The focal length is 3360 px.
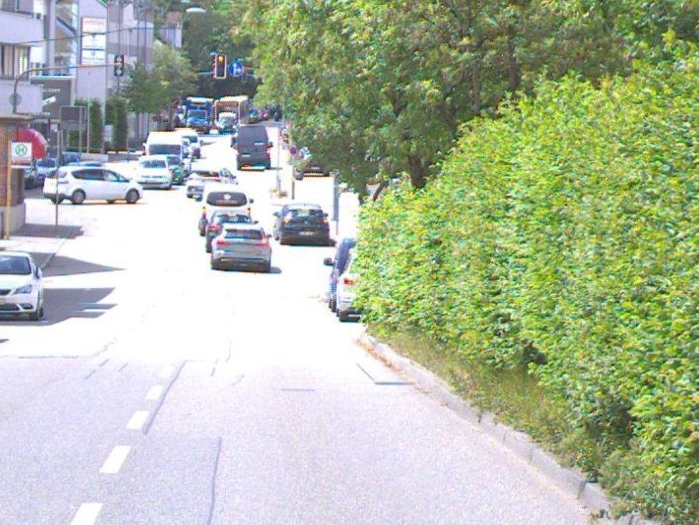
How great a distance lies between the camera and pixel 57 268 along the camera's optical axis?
70.3m

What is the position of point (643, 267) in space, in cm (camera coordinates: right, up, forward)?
(164, -3, 1870)

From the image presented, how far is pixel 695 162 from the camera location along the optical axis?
670 inches

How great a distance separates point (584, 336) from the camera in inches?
914

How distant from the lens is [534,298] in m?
28.6

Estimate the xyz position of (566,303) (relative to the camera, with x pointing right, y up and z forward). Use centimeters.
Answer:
(157, -29, 2431)

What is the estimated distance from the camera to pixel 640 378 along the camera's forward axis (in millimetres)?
19662

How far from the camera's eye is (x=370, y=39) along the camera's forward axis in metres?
55.4

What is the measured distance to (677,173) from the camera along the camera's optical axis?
17783 millimetres

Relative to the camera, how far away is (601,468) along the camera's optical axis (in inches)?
849

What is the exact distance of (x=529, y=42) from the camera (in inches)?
1657

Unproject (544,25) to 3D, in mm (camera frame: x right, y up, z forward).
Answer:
(2533, 3059, 43630)

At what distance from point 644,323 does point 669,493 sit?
100 cm
